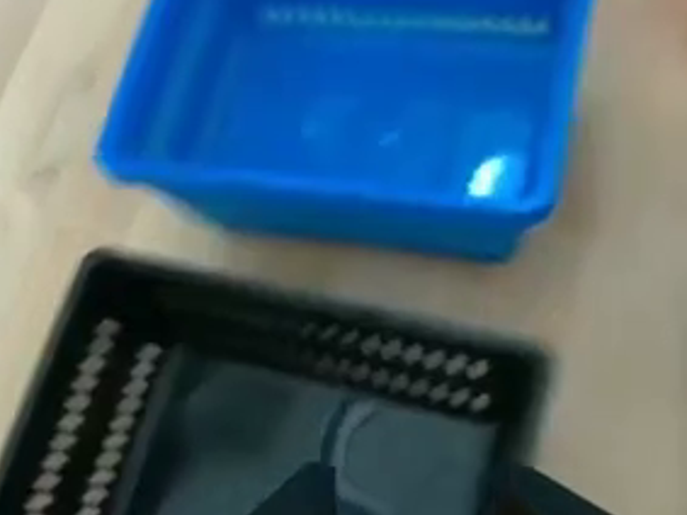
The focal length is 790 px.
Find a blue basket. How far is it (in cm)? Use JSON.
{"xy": [343, 112], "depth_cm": 32.0}
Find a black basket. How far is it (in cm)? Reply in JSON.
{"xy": [219, 382], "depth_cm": 29.8}
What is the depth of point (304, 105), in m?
0.325
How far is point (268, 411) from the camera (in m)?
0.291
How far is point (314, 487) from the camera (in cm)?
9.5
